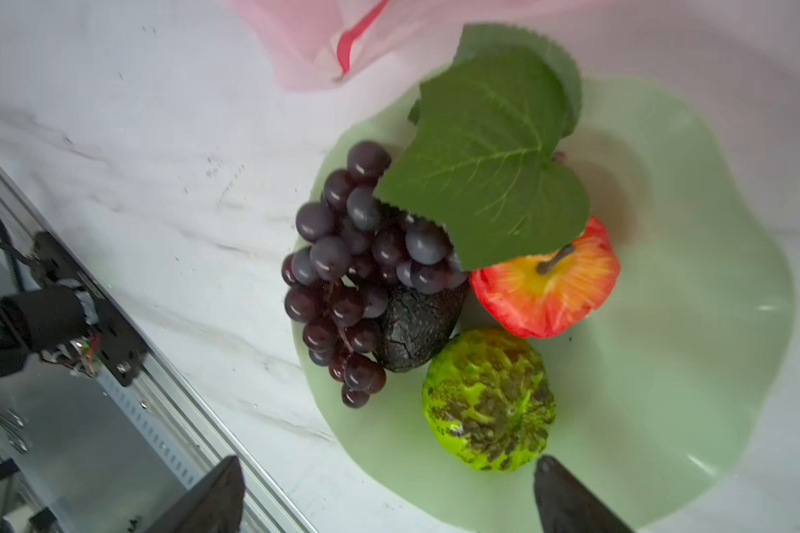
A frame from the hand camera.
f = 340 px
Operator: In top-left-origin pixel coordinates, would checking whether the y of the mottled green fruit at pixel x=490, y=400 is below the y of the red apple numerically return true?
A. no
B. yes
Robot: A
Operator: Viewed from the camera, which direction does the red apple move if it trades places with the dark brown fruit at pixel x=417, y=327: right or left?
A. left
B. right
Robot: A
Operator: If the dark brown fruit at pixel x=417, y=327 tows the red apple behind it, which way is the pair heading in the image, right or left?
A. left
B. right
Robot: A
